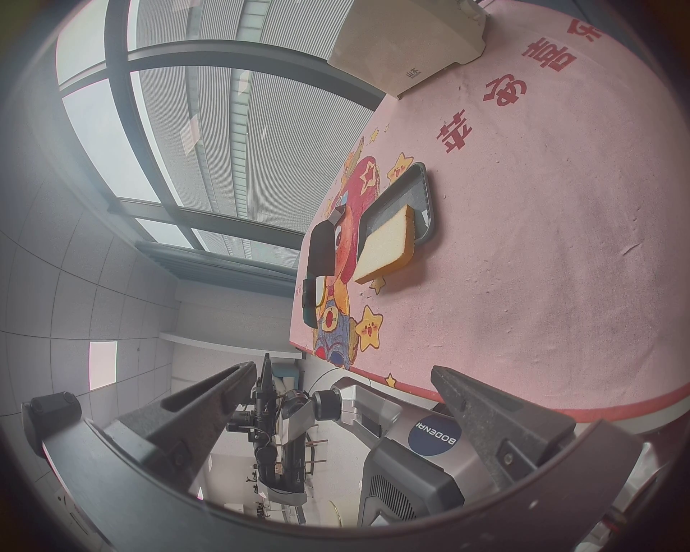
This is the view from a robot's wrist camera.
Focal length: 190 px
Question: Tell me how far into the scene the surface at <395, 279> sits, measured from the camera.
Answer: Around 0.22 m.

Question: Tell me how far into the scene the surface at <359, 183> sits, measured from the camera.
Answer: Around 0.40 m.

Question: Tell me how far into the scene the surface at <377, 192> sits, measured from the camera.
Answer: Around 0.31 m.

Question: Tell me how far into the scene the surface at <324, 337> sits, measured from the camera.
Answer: Around 0.43 m.

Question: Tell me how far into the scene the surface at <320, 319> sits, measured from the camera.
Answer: Around 0.48 m.

